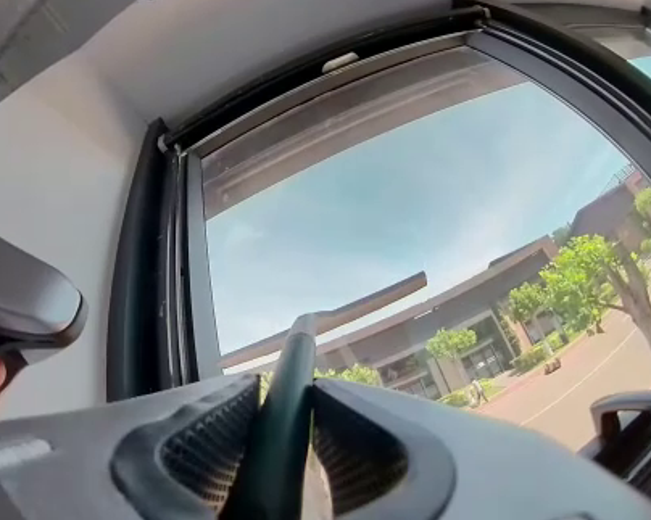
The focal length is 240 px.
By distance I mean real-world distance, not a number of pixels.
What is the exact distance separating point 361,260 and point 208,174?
367 millimetres

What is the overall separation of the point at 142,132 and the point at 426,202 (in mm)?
582

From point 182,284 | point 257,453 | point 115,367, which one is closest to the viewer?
point 257,453

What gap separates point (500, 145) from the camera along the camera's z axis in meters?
0.377

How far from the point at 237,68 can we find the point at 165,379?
0.600 metres

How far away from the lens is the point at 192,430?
57 mm

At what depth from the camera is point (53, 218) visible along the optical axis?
0.181m

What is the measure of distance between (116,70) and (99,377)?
22.58 inches

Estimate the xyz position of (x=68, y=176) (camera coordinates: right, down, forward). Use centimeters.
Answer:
(-33.7, -11.7, 21.3)

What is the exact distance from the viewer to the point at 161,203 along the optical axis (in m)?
0.351

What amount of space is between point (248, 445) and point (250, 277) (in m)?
0.319

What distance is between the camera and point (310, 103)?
0.498 meters

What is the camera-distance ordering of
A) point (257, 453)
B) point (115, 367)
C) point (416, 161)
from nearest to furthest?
point (257, 453), point (115, 367), point (416, 161)

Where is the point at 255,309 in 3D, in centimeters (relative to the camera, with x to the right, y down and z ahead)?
(-10.6, 7.7, 36.1)

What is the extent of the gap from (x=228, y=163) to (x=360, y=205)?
0.309 meters

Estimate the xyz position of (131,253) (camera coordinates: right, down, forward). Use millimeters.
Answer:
(-257, -9, 266)

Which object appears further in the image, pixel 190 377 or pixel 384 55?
pixel 384 55

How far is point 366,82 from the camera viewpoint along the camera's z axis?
0.491 metres

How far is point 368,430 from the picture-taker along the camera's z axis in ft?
0.245

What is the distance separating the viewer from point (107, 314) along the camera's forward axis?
22.1 centimetres

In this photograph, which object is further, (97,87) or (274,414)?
(97,87)

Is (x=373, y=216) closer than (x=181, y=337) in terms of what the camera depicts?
No

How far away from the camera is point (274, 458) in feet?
0.254
